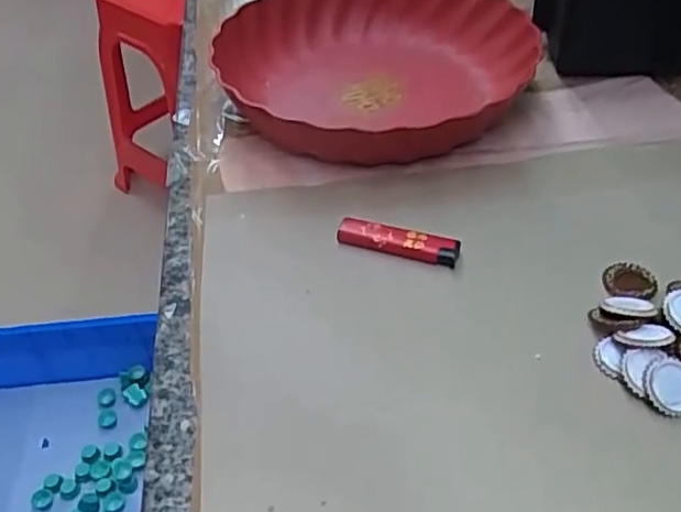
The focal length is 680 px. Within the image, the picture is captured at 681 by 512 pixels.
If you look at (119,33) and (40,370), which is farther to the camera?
(119,33)

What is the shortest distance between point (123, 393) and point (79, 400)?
9.3 cm

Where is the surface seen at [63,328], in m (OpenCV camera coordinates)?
(-0.498, 0.130, 1.202)

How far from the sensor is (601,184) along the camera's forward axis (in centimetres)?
46.4

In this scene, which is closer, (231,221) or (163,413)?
(163,413)

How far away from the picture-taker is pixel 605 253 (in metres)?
0.415

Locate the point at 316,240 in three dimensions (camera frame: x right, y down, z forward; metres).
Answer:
(-0.016, -0.010, 0.432)

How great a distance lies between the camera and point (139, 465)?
1.131 m

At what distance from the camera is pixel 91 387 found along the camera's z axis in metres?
1.275

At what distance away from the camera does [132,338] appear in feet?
3.951

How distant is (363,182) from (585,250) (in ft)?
0.506

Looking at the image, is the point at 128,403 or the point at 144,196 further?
the point at 144,196

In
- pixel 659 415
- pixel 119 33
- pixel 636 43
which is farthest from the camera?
pixel 119 33

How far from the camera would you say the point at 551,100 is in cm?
55.9

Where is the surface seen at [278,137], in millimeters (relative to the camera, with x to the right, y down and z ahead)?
(-44, -84, 485)

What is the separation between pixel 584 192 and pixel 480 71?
18.9 cm

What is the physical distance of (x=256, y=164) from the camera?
504 millimetres

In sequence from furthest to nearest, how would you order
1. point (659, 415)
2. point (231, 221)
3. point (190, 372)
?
point (231, 221), point (190, 372), point (659, 415)

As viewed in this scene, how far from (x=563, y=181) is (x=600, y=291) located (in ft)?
0.345

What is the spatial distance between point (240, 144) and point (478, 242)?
203 mm

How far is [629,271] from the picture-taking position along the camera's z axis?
40.6cm

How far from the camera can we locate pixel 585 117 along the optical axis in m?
0.543

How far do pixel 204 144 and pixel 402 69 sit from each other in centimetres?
21.1
